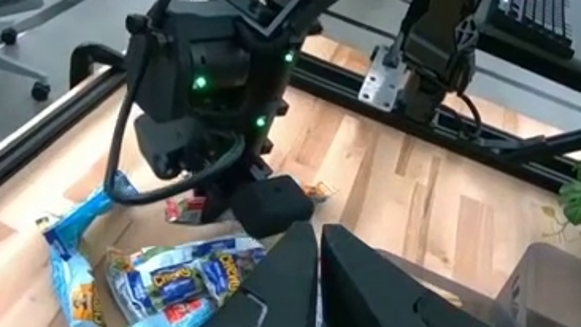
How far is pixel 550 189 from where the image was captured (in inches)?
27.80

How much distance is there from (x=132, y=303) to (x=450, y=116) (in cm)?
52.6

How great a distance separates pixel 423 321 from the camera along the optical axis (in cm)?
6.6

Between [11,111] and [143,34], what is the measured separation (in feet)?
5.490

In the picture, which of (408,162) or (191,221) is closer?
(191,221)

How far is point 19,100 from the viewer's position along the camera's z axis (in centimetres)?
179.8

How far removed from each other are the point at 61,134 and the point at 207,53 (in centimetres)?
31.2

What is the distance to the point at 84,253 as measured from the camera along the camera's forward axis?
441 mm

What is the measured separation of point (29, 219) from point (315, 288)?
462 millimetres

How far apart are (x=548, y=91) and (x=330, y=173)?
244.4cm

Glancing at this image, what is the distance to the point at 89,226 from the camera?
0.479m

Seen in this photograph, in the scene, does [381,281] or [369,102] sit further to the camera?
[369,102]

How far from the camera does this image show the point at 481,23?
91.5 centimetres

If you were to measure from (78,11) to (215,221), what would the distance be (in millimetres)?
2156

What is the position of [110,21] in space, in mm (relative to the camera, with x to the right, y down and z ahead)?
(-817, -643, 2282)

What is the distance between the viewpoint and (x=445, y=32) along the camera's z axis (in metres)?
0.615

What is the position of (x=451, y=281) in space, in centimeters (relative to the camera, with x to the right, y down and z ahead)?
(16.7, 12.3, 54.2)

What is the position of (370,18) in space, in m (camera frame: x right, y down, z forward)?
(0.458, -0.838, 2.971)

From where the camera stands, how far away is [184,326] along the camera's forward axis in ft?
1.288

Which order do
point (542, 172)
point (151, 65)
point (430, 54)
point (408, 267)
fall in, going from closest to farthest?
point (151, 65), point (408, 267), point (430, 54), point (542, 172)

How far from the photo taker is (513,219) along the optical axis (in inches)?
25.41

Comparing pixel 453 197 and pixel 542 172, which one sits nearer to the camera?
pixel 453 197

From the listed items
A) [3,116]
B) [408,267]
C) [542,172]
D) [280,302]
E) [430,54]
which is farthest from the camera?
[3,116]
